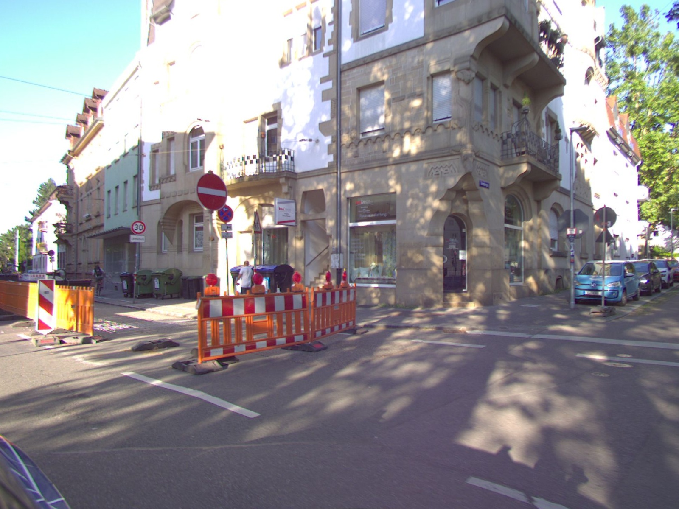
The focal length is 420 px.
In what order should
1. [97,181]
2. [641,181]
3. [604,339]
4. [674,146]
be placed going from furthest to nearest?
[641,181] → [674,146] → [97,181] → [604,339]

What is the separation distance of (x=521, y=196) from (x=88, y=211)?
113ft

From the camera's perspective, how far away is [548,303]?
48.8 feet

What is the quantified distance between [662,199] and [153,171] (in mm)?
44586

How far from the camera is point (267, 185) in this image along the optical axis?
1684 cm

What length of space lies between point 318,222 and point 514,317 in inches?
303

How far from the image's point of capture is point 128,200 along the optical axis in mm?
26486

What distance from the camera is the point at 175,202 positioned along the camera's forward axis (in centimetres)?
2091

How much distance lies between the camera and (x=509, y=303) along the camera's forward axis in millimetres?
14489

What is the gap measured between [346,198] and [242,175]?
5.95 metres

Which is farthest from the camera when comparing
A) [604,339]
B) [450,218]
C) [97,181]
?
[97,181]

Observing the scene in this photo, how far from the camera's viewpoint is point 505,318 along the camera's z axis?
11.7m

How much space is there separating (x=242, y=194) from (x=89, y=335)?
1046 centimetres

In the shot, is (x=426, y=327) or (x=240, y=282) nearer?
(x=426, y=327)

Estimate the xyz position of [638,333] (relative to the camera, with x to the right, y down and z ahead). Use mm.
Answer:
(6305, 1615, 8654)

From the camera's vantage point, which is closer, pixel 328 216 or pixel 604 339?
pixel 604 339

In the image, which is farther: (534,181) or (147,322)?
(534,181)

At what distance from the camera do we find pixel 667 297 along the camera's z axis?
17.2 meters

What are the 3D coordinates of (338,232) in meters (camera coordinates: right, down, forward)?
(-0.05, -0.77, 15.53)

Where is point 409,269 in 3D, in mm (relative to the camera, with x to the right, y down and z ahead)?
(2294, 485, 13786)

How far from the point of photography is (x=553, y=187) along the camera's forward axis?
16.3 m

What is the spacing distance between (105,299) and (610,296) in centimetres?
3037

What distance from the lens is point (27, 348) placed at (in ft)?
30.9
